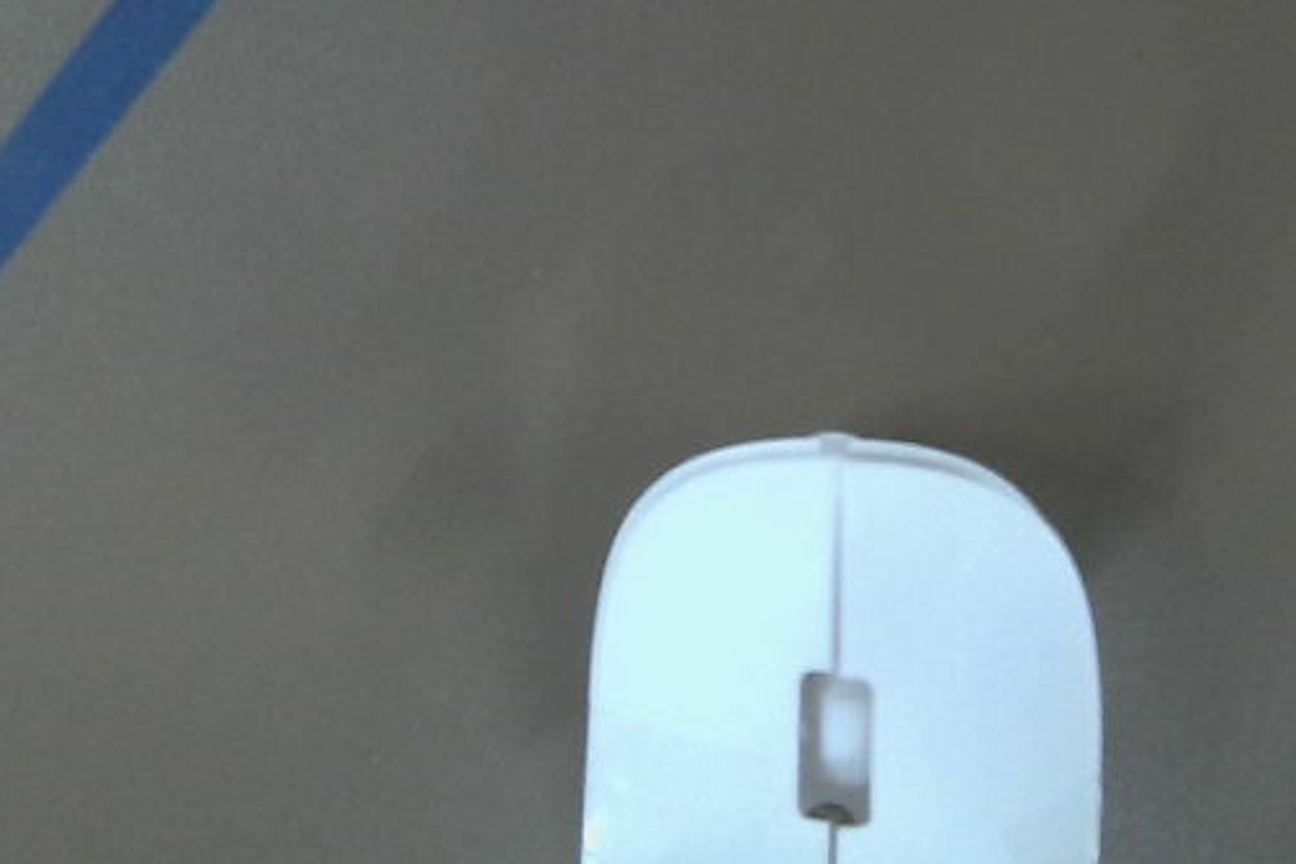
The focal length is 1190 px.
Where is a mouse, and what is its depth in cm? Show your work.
Pixel: (847, 685)
Endpoints: (590, 671), (1096, 671)
Apparent size = 1096 - 590 = 506 px
True size ~ 5.7 cm
Distance = focal length * true size / apparent size = 1190 * 5.7 / 506 = 13.4 cm
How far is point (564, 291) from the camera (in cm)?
16.8
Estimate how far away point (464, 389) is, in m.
0.171
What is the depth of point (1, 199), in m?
0.173
